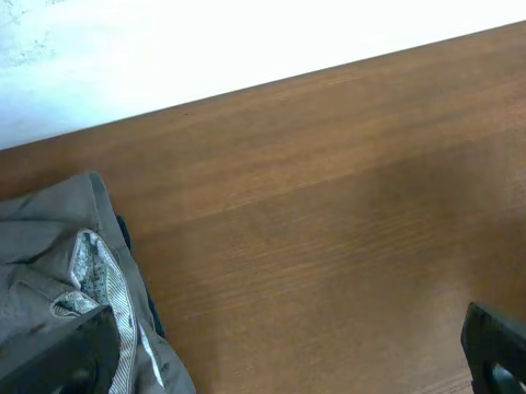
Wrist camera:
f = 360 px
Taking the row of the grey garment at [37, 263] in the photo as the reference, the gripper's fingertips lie below it.
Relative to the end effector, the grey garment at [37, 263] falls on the left.
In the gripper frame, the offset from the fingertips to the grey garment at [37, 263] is 8.5 inches left, 4.3 inches down and 6.8 inches forward.
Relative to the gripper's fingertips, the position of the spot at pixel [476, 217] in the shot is higher.
